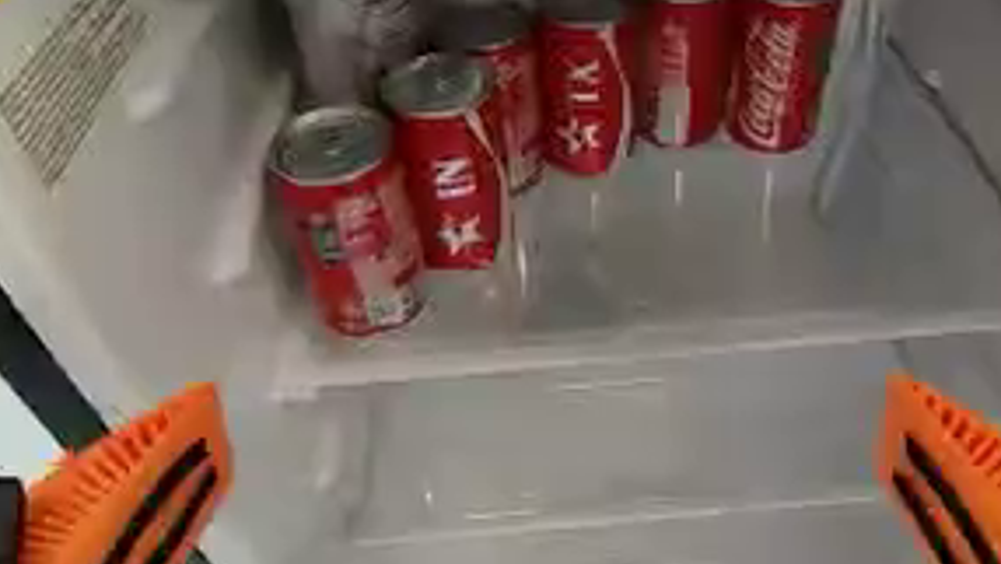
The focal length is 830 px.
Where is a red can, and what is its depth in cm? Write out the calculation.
Position in the image: (789, 8)
Edges: (738, 51), (829, 59)
Size in the image = sqrt((829 - 738)^2 + (59 - 51)^2) = 91 px
Real size: about 4.9 cm
Distance from the camera = focal length * real size / size in the image = 830 * 4.9 / 91 = 44.7 cm
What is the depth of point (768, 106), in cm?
47.5
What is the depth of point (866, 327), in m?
0.41
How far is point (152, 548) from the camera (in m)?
0.15
